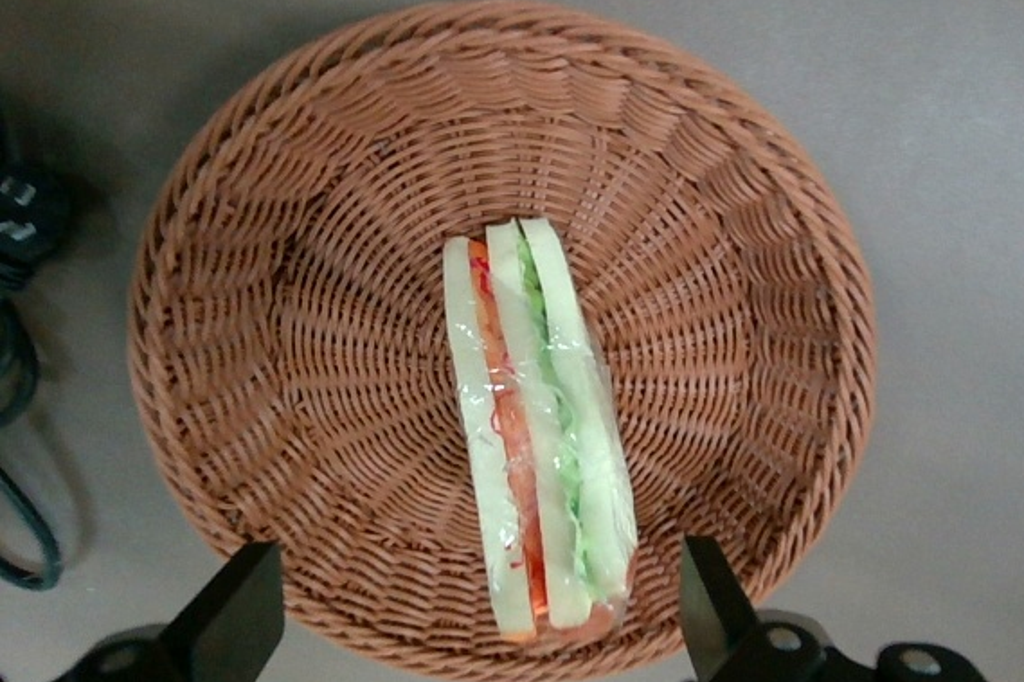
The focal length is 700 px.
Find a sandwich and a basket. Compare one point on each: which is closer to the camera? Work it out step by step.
Sandwich: at (546, 454), depth ~ 23.9 cm
Basket: at (290, 346), depth ~ 31.3 cm
Depths: 23.9 < 31.3
Closer to the camera: sandwich
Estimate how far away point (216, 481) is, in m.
0.296
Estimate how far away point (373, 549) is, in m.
0.337
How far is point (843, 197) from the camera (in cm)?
30.6
